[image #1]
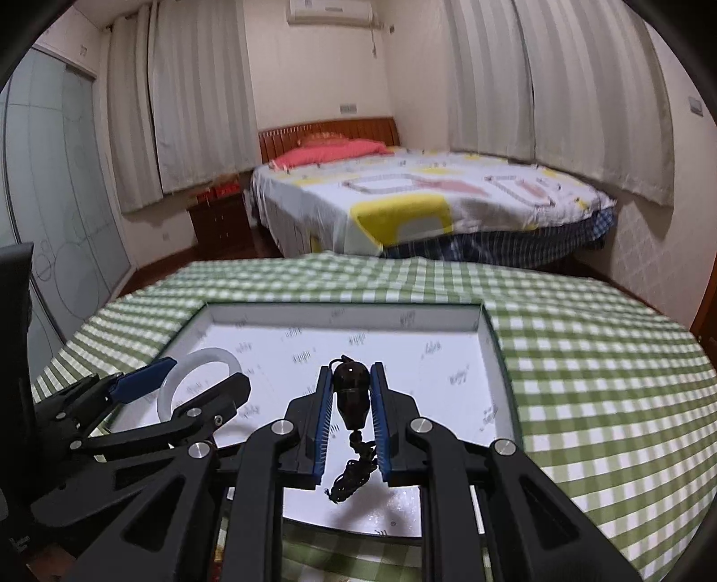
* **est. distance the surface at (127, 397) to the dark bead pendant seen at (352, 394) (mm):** 148
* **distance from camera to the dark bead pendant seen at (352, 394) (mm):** 110
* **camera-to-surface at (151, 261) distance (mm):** 2082
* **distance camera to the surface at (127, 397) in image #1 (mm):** 127
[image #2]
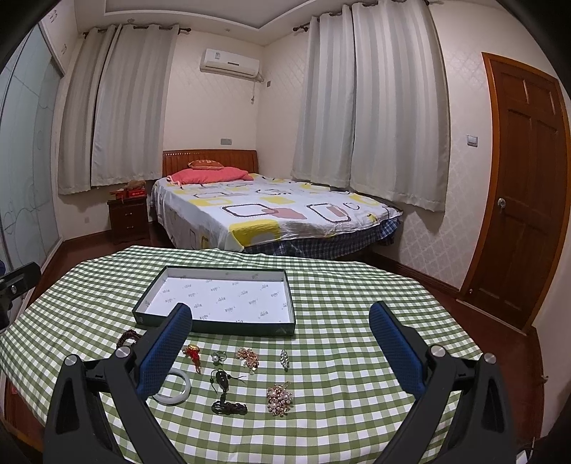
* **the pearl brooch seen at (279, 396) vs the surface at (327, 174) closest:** pearl brooch seen at (279, 396)
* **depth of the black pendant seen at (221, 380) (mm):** 277
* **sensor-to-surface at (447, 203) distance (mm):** 1274
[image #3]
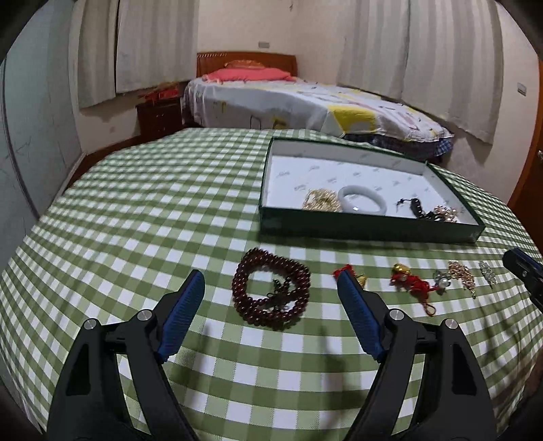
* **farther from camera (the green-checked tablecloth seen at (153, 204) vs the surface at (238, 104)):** surface at (238, 104)
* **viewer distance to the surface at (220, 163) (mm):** 337
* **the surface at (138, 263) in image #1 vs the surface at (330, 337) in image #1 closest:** surface at (330, 337) in image #1
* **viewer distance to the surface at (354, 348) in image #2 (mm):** 361
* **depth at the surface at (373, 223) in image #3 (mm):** 192
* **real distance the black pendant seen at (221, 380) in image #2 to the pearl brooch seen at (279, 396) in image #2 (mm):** 90
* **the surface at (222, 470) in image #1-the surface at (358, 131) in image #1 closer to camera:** surface at (222, 470) in image #1
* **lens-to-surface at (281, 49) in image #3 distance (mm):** 2149
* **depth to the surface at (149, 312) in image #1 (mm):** 399
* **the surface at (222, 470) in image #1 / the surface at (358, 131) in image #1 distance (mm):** 2832
